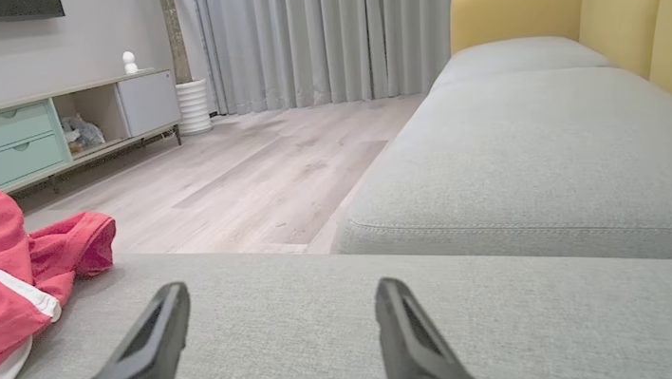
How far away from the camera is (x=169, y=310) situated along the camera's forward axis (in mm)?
91

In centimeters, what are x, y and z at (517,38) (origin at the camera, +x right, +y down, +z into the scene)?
(89.7, -74.2, 258.8)

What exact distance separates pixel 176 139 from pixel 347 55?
140.8cm

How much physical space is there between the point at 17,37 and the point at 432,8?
2.559 meters

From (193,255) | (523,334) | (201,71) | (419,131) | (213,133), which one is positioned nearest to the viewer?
(523,334)

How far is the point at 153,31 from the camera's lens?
133.14 inches

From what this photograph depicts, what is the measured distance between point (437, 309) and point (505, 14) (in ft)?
8.413

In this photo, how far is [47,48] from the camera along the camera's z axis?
2535mm

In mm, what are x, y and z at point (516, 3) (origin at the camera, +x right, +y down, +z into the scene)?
(872, -897, 2547)

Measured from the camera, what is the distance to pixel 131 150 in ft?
10.340

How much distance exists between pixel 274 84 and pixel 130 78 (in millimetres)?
1426

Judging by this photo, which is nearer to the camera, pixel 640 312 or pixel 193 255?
pixel 640 312

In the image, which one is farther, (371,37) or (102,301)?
(371,37)

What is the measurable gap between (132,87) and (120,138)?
293 millimetres

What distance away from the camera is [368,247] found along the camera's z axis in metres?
0.600

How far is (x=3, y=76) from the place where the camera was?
2265 mm

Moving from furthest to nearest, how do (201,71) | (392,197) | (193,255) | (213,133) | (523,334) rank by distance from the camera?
1. (201,71)
2. (213,133)
3. (392,197)
4. (193,255)
5. (523,334)

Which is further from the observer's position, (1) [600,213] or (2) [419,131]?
(2) [419,131]

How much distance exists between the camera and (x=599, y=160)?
0.633 metres

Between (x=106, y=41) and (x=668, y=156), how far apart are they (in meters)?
3.117

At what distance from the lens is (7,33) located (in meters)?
2.298

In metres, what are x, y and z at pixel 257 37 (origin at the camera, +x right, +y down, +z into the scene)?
(-0.622, -1.176, 3.806)

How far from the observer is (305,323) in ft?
1.039
